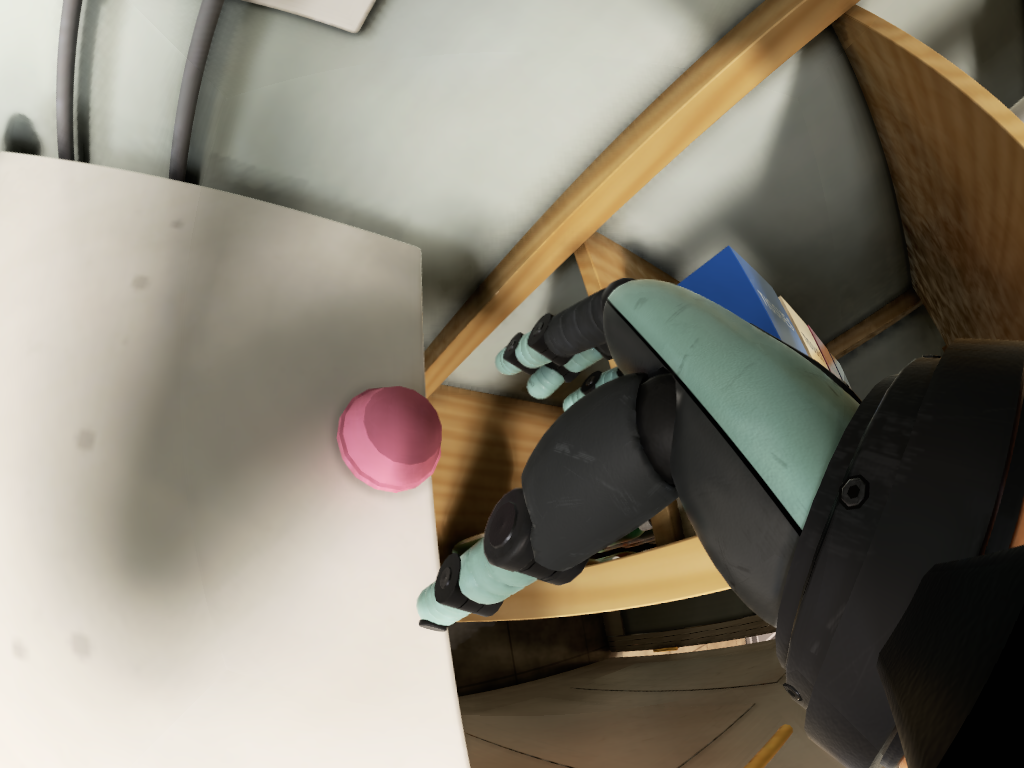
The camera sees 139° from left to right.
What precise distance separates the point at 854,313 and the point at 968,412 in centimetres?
103.7

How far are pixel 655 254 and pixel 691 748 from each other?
67.4 centimetres

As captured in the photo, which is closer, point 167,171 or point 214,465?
point 214,465

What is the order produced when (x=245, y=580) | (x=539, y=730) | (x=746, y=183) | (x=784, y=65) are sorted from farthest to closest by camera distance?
(x=539, y=730) > (x=746, y=183) > (x=784, y=65) > (x=245, y=580)

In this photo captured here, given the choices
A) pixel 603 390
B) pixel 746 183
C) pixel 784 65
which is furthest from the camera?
pixel 746 183

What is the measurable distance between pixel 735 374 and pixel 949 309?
2.762ft

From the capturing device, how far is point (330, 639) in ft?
0.625

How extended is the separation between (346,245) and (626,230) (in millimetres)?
330

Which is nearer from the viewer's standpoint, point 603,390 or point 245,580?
point 603,390

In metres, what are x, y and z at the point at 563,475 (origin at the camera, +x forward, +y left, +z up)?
(0.082, -0.010, -0.018)

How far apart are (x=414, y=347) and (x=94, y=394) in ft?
0.782

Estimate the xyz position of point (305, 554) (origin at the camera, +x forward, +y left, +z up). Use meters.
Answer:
(0.207, 0.117, -0.097)

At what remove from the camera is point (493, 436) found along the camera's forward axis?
766 mm

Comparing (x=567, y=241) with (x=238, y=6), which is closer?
(x=238, y=6)

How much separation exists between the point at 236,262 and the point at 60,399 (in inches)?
6.43

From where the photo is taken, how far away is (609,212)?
40.7cm

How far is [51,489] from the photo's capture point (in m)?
0.124

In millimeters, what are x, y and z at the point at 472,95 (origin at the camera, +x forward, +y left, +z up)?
(312, 35, 255)

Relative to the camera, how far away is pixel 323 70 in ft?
0.855

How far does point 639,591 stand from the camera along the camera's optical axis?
266 millimetres

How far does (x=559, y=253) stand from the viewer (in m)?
0.454

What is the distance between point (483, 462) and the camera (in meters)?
0.725

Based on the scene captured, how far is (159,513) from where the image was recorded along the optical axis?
0.540 feet
